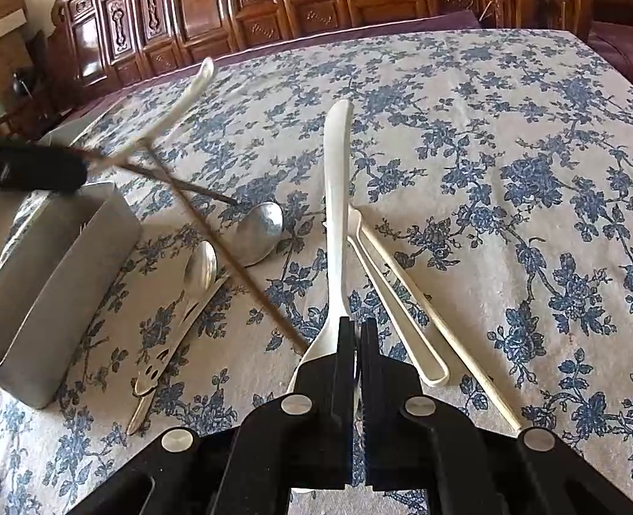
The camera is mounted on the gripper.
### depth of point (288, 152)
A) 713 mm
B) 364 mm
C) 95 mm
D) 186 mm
B) 364 mm

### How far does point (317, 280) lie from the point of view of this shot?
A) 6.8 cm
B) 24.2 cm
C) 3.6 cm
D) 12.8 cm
B) 24.2 cm

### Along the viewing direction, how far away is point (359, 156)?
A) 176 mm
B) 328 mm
B) 328 mm

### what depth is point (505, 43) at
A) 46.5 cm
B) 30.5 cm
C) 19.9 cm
A) 46.5 cm

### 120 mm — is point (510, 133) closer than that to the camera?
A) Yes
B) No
B) No

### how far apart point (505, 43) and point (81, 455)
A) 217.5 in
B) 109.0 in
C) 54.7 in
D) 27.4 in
D) 27.4 in

